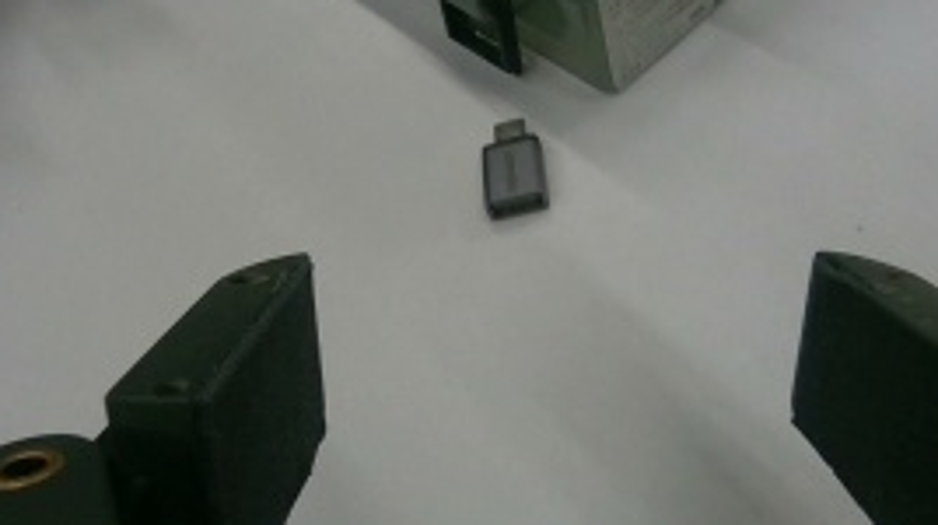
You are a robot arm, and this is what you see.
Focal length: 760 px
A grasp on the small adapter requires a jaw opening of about 1.4 centimeters.
